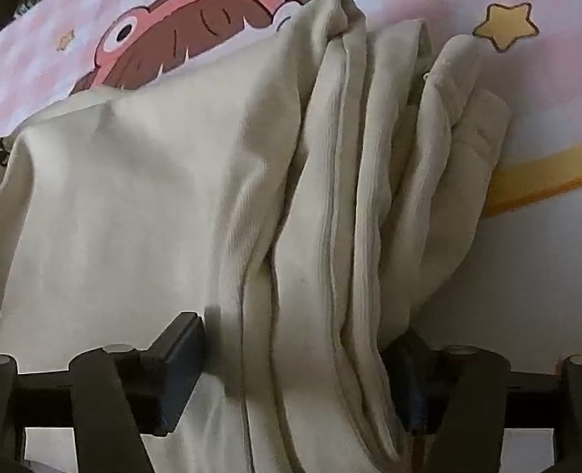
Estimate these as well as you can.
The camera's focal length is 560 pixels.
> Is it the surface at [21, 184] or the surface at [475, 319] that's farther from the camera?
The surface at [21, 184]
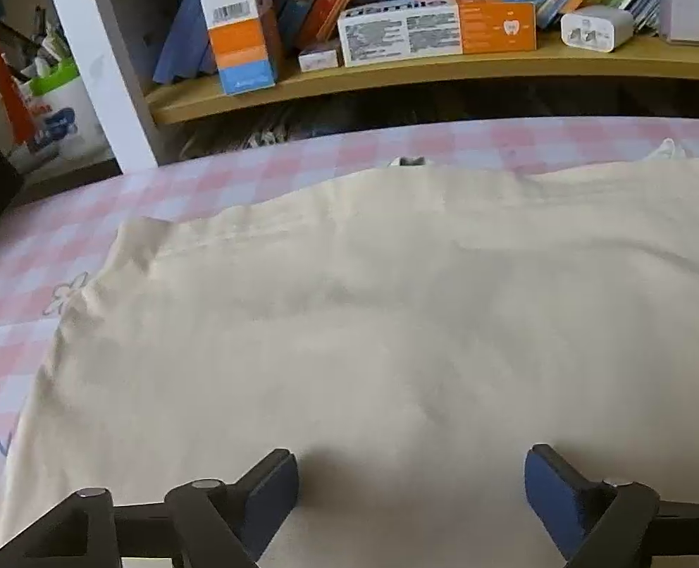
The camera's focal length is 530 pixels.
> Is it the surface at [609, 403] or the surface at [94, 337] that's farther from the camera?
The surface at [94, 337]
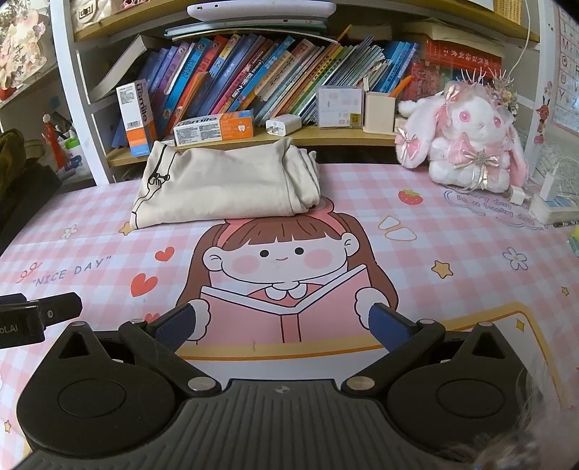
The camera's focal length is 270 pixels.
> Is it the surface at [377, 324] or the surface at [97, 348] that's farther from the camera?
The surface at [377, 324]
